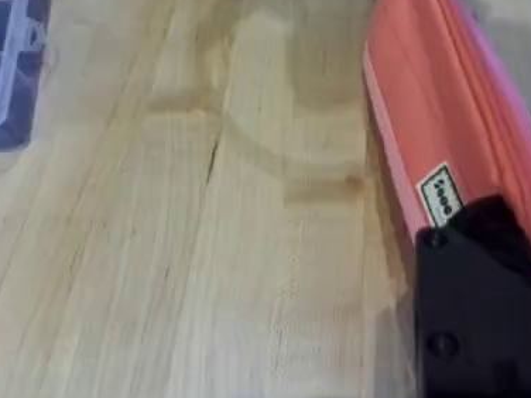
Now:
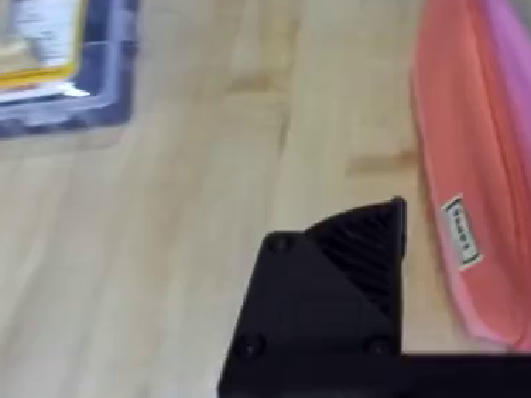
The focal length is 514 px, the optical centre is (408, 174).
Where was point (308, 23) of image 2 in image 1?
[243, 37]
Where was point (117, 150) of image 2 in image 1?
[12, 178]
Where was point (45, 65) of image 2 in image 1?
out of view
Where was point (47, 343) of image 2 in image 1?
out of view
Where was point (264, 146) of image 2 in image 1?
[191, 172]
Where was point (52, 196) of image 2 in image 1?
out of view
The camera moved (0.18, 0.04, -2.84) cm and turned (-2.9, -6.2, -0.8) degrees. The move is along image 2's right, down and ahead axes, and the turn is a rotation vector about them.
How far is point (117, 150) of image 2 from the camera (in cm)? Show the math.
In image 1: (12, 178)
Lens distortion: small
With the camera's turn undone = (12, 178) rotated by (2.9, 6.2, 0.8) degrees = (94, 148)
Parallax in x = 94 - 117 = -23 px
Pixels from centre = 94 - 408 = -314 px
Depth = (focal length × move right - pixels from centre × move ahead) / parallax = (514 × 0.18 - (-314) × (-2.84)) / (-23) = (92.52 - 891.76) / (-23) = -799.24 / (-23) = 34.7 cm
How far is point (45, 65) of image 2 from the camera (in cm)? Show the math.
In image 1: out of view, so can't triangulate
Estimated depth ≈ 32.3 cm
